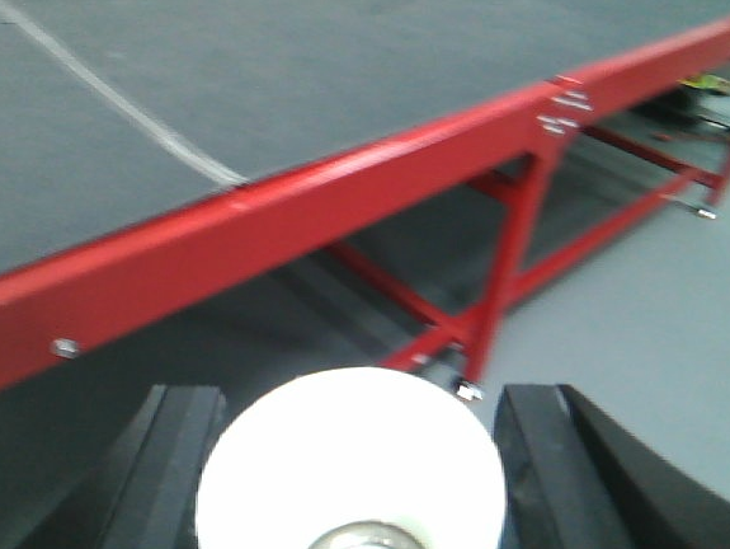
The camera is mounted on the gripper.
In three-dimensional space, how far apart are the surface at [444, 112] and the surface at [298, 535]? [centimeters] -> 85.3 cm
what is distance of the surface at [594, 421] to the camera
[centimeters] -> 10.9 cm
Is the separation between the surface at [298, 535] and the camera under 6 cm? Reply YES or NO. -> NO
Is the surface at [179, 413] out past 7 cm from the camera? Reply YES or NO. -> YES
